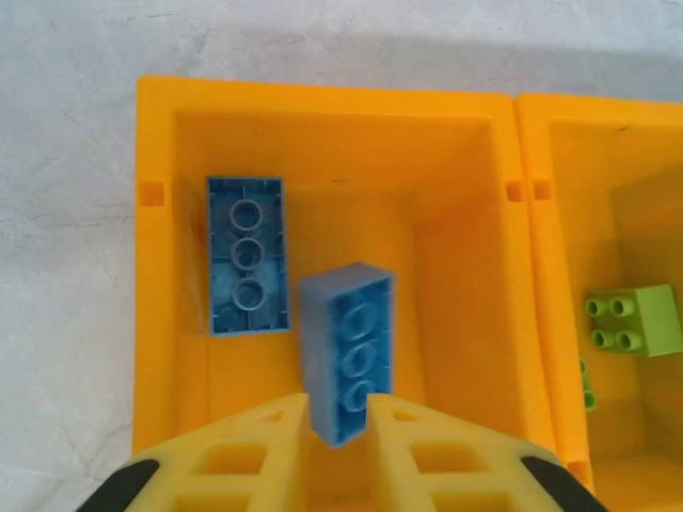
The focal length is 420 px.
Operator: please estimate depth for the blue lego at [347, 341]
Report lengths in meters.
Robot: It's roughly 0.153 meters from the lens.
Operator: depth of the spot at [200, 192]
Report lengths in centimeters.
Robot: That's 15.7 centimeters.
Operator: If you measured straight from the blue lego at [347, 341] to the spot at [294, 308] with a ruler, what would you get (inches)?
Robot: Straight line: 1.7 inches.
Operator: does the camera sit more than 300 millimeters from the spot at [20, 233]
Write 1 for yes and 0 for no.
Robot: 0
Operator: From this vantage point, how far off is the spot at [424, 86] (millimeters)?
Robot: 223 millimeters or so.
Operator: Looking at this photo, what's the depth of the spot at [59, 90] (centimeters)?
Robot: Around 18.7 centimeters.
